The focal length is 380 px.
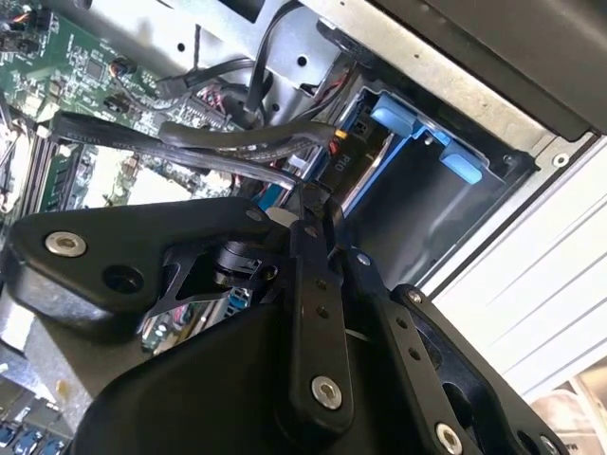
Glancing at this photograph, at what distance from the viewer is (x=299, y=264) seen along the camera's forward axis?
0.311ft

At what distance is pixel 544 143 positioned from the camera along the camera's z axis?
0.412 feet

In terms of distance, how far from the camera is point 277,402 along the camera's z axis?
64 millimetres

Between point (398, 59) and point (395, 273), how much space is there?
113 millimetres

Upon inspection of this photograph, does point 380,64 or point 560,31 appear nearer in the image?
point 560,31

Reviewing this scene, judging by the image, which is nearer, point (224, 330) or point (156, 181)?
point (224, 330)

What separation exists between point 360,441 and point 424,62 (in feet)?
0.355

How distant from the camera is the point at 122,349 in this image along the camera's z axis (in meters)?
0.068

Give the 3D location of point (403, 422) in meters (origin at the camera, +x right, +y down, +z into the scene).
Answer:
(0.018, 0.035, 0.067)

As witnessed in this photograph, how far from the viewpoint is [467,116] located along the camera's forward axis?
124 millimetres

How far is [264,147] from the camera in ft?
0.507

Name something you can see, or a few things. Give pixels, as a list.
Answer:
- thin black disk wire (236, 141)

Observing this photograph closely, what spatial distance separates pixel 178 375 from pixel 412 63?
11.0 cm

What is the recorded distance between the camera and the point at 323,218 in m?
0.142

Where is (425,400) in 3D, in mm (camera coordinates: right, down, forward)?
(23, 32, 69)

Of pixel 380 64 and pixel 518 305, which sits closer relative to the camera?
pixel 380 64

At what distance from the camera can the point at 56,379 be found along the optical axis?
64 millimetres

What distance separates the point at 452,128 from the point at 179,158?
10.5 cm
